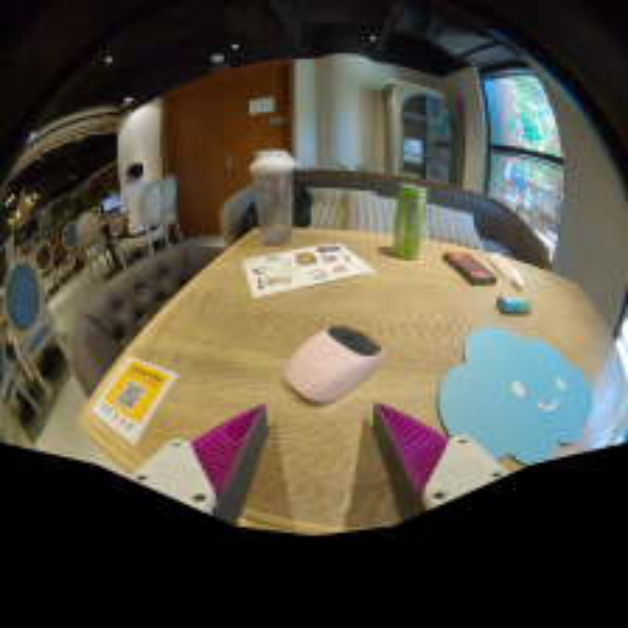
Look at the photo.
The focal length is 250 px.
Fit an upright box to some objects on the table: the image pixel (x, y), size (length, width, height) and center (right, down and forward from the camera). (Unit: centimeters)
- pink computer mouse: [332, 363]; [9.2, 5.6, 3.4]; [2.1, 4.9, 23.5] cm

